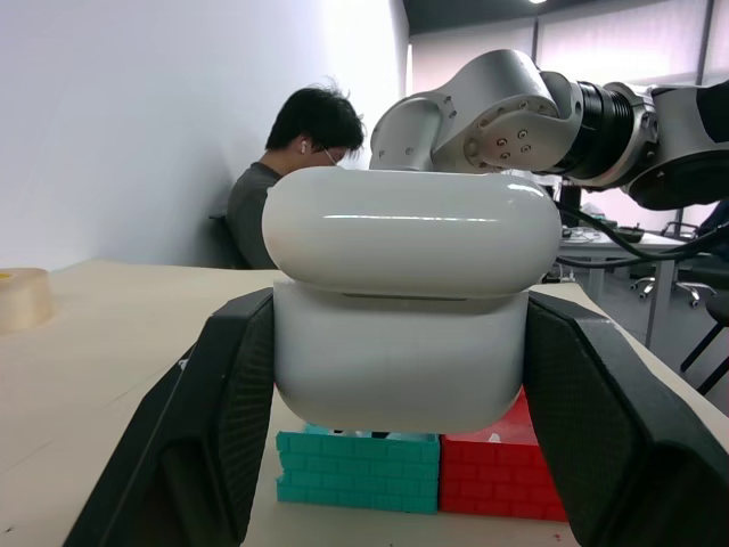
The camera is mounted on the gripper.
Input: Now find how far the point at (267, 235) is from the point at (329, 283). (Unit: cm) Leave out the unit.
Output: 1.4
Input: I need to know which is nearer the camera, the point at (308, 156) or the point at (277, 293).
Output: point at (277, 293)
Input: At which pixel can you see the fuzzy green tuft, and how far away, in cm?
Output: Can't see any fuzzy green tuft.
